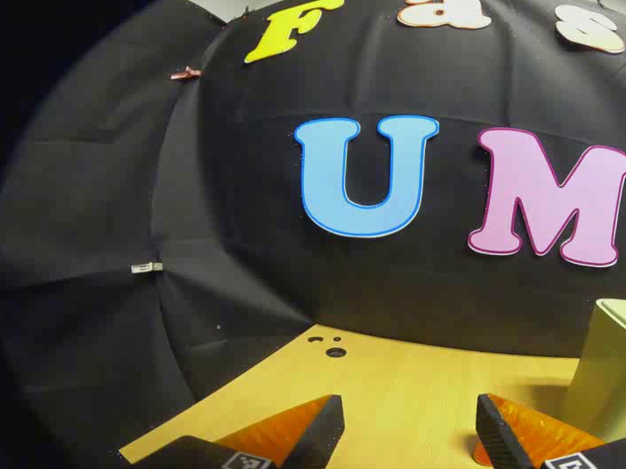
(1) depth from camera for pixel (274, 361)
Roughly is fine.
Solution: 67 cm
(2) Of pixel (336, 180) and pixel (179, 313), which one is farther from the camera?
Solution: Pixel (179, 313)
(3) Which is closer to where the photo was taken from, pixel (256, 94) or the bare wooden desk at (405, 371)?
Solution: The bare wooden desk at (405, 371)
